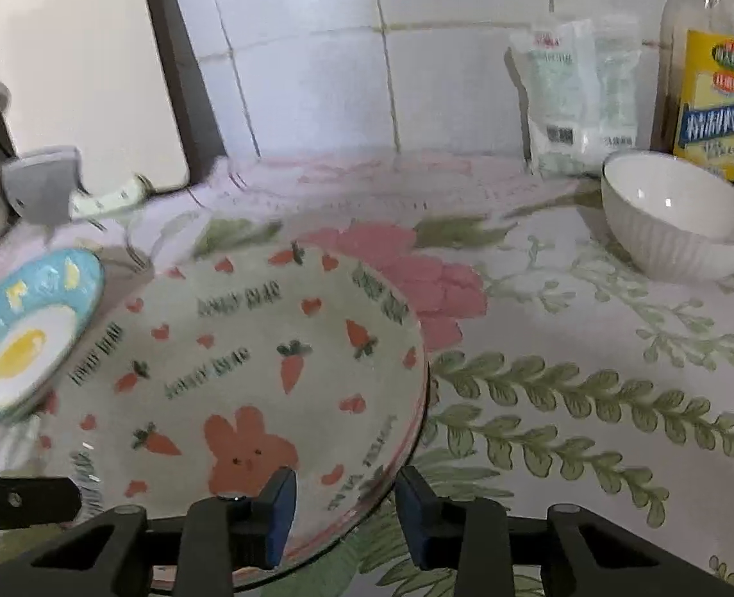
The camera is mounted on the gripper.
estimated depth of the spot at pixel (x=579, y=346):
25.2 cm
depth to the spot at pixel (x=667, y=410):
21.1 cm
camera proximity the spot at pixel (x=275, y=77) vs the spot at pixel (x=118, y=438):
the spot at pixel (x=118, y=438)
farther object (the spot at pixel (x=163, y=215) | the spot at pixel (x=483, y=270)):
the spot at pixel (x=163, y=215)
